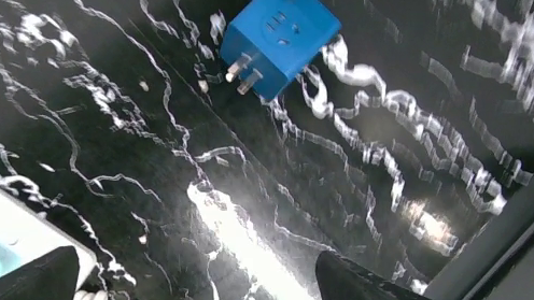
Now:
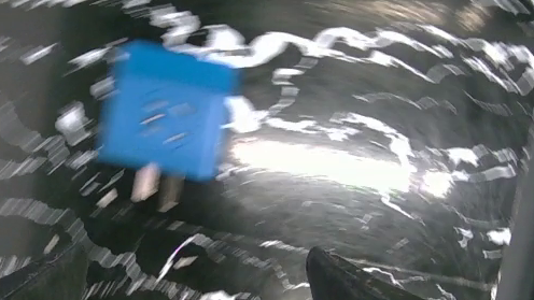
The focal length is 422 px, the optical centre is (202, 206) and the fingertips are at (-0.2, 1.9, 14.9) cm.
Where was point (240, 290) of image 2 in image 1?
[240, 204]
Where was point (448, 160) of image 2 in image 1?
[417, 217]
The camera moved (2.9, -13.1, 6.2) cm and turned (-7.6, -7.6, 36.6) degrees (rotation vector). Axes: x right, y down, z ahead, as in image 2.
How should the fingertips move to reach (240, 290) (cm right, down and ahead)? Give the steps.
In image 1: (240, 204)
Lens distortion: small
Corrected for the turn = (240, 204) rotated by (7.6, 7.6, -36.6) degrees = (268, 110)
Parallax in y = 110 - 290 = -180 px
Pixels from centre = 110 - 206 = -96 px
Depth = (focal length × move down - pixels from centre × move ahead) / parallax = (422 × (-13.1) - (-96) × 6.2) / (-180) = (-5528.2 - (-595.2)) / (-180) = -4933 / (-180) = 27.4 cm
Right of the camera = (x - centre x) × depth / focal length = (240 - 202) × 27.4 / 422 = 2.5 cm
Down from the camera = (y - centre y) × depth / focal length = (290 - 206) × 27.4 / 422 = 5.5 cm
Offset = (right, down, depth) - fingertips = (2.5, 5.5, 27.4) - (-0.2, 1.9, 14.9) = (2.7, 3.6, 12.5) cm
Between the fingers? no
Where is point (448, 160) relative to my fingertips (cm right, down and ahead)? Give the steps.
In image 1: (417, 217)
Lens distortion: small
Corrected for the turn = (417, 217) rotated by (7.6, 7.6, -36.6) degrees = (437, 0)
Parallax in y = 0 - 160 = -160 px
Pixels from centre = 0 - 206 = -206 px
Depth = (focal length × move down - pixels from centre × move ahead) / parallax = (422 × (-13.1) - (-206) × 6.2) / (-160) = (-5528.2 - (-1277.2)) / (-160) = -4251 / (-160) = 26.6 cm
Right of the camera ≈ 15.7 cm
Down from the camera ≈ -2.9 cm
Offset = (right, down, depth) - fingertips = (15.7, -2.9, 26.6) - (-0.2, 1.9, 14.9) = (15.9, -4.8, 11.7) cm
Between the fingers? no
